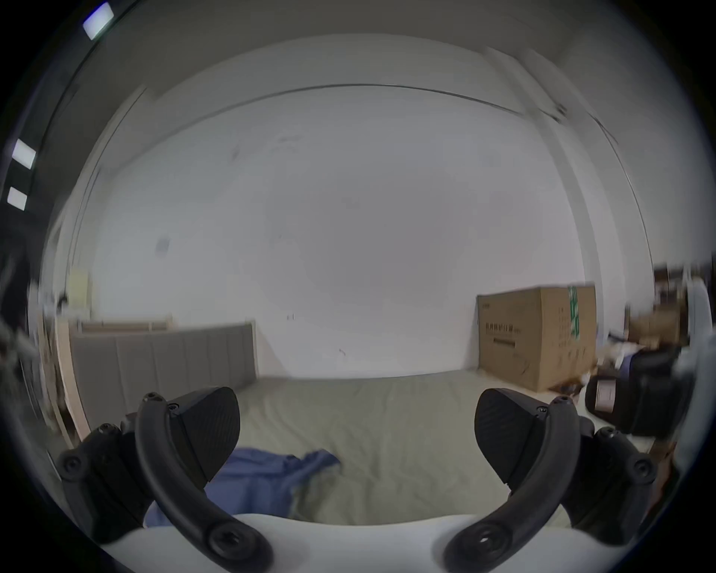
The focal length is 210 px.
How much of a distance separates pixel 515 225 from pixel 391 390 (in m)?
1.443

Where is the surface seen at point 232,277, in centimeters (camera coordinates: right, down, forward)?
(-85.1, -6.9, 127.7)

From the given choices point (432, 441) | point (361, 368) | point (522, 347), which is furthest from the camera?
point (361, 368)

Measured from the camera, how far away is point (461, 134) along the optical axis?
4.447 feet

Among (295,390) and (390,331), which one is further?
(390,331)

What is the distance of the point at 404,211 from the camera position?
133.7cm

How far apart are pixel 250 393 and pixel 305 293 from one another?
0.682 m

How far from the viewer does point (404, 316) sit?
51.01 inches

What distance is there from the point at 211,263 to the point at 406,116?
1.949 m

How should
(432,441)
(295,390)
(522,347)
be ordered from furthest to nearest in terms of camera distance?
(295,390)
(522,347)
(432,441)

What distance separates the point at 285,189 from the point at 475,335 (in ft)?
5.398

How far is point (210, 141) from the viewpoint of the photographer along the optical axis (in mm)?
1398

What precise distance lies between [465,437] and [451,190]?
147.7 centimetres

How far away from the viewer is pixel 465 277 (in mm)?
1283

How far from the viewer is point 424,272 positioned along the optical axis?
1309 mm

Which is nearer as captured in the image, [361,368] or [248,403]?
[248,403]

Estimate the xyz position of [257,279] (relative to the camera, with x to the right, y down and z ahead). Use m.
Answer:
(-0.657, -0.052, 1.287)

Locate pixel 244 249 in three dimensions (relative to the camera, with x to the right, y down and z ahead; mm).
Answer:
(-782, -264, 1303)

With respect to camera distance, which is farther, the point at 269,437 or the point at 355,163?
the point at 355,163

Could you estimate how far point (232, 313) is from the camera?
4.097 ft

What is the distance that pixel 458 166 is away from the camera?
1334 millimetres

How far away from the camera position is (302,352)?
1250 millimetres

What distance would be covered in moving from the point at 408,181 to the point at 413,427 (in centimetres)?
145.0
